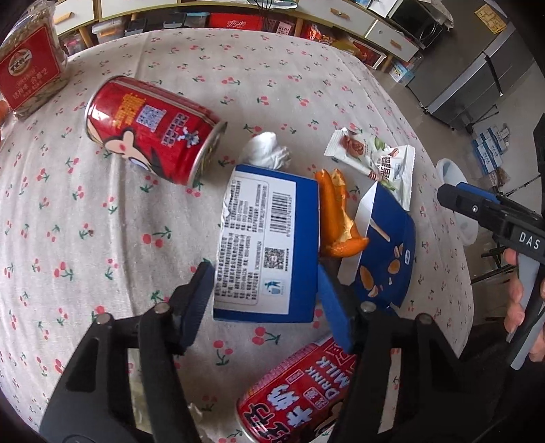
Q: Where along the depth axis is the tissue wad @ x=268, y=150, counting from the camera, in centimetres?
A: Somewhere near 12.3 cm.
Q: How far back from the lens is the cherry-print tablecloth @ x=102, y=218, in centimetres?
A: Close to 10.5 cm.
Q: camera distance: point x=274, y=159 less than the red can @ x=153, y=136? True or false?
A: false
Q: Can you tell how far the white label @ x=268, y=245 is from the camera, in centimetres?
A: Approximately 11.1 cm.
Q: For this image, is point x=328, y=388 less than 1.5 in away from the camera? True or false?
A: false
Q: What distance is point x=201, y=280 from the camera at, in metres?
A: Its depth is about 0.094 m.
